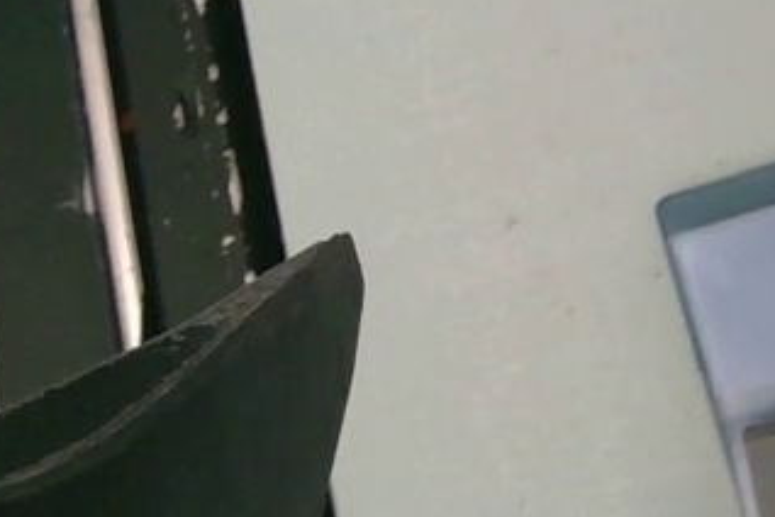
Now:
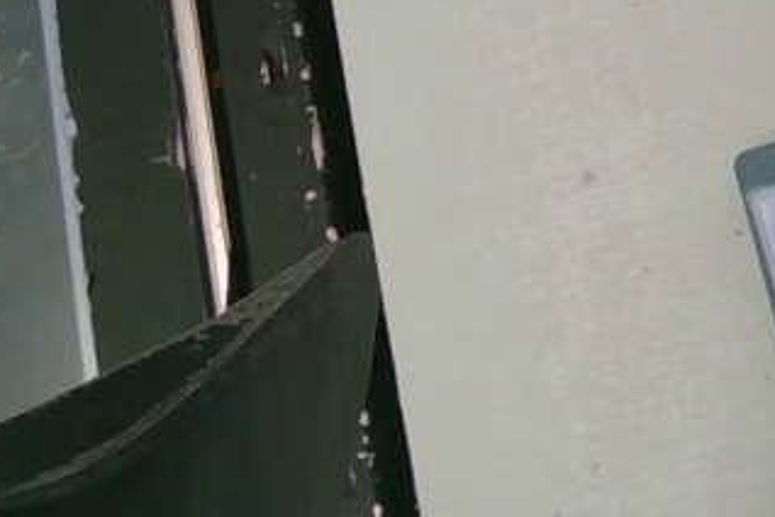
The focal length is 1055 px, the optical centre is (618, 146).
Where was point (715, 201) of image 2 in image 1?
[636, 244]
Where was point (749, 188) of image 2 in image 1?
[670, 232]
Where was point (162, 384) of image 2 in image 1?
on the gripper
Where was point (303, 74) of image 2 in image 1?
[219, 117]
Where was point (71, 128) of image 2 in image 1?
out of view
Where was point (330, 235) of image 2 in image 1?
[248, 280]
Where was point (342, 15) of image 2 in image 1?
[259, 59]
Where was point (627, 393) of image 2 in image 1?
[552, 432]
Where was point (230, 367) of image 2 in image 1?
on the gripper
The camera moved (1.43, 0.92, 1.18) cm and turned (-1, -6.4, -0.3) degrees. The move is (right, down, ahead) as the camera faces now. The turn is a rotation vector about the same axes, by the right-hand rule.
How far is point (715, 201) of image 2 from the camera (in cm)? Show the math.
In image 1: (636, 244)
Lens distortion: small
With the camera's turn undone = (636, 244) rotated by (1, 6.4, 0.3) degrees = (754, 227)
Parallax in x = 754 - 715 = 39 px
Pixels from centre = 754 - 618 = 136 px
Depth = (focal length * move right - pixels from centre * move ahead) / parallax = (1055 * 1.43 - 136 * 1.18) / 39 = (1508.65 - 160.48) / 39 = 1348.17 / 39 = 34.6 cm
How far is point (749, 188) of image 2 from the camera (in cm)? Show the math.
In image 1: (670, 232)
Lens distortion: small
With the camera's turn undone = (670, 232) rotated by (1, 6.4, 0.3) degrees = (789, 215)
Parallax in x = 789 - 749 = 40 px
Pixels from centre = 789 - 618 = 171 px
Depth = (focal length * move right - pixels from centre * move ahead) / parallax = (1055 * 1.43 - 171 * 1.18) / 40 = (1508.65 - 201.78) / 40 = 1306.87 / 40 = 32.7 cm
